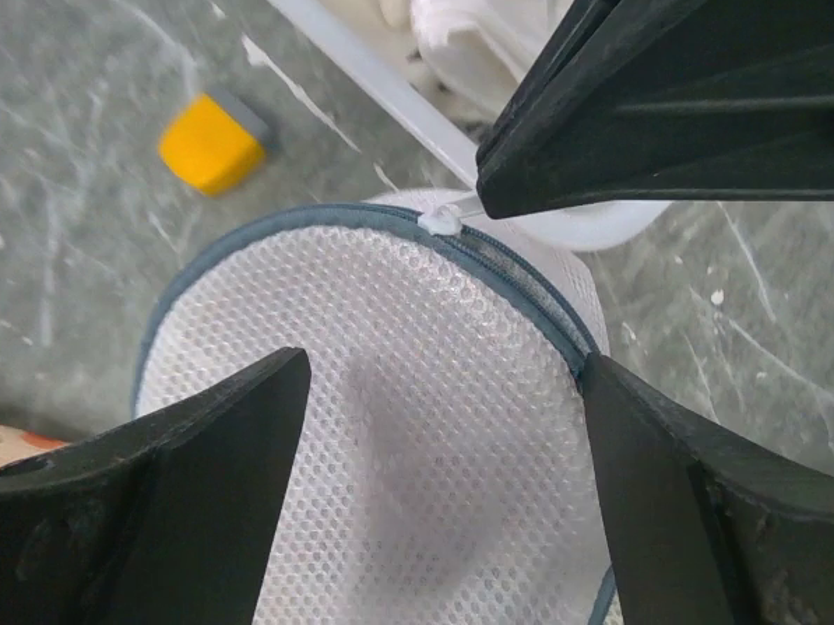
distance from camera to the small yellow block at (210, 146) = 31.7 cm.
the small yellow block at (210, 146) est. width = 5.1 cm.
